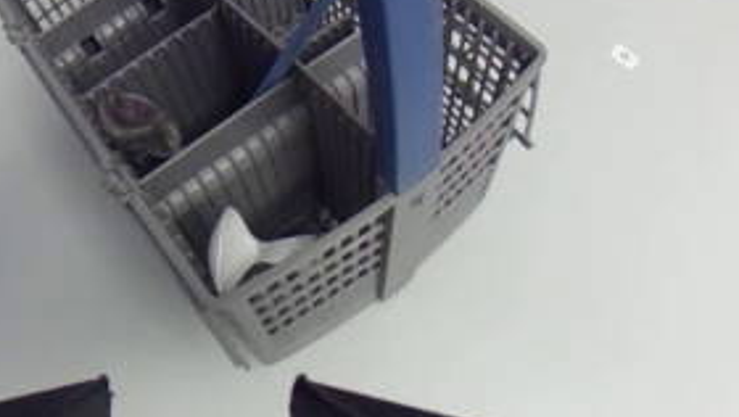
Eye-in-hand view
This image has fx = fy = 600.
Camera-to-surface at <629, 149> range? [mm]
The distance between the camera and the surface at <629, 149> comes out to 329 mm.
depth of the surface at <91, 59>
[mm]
From the viewpoint of this photo, the surface at <91, 59> is 252 mm away.
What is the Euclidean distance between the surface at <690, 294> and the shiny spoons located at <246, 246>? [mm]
The vector from the surface at <690, 294> to the shiny spoons located at <246, 246> has a length of 247 mm.
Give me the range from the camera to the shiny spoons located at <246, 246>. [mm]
The shiny spoons located at <246, 246> are at a depth of 178 mm.
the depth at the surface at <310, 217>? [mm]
The scene depth at the surface at <310, 217> is 290 mm.
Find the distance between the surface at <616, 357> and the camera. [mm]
The surface at <616, 357> sits 280 mm from the camera.
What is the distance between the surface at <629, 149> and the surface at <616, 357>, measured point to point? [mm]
The Euclidean distance from the surface at <629, 149> to the surface at <616, 357> measures 120 mm.
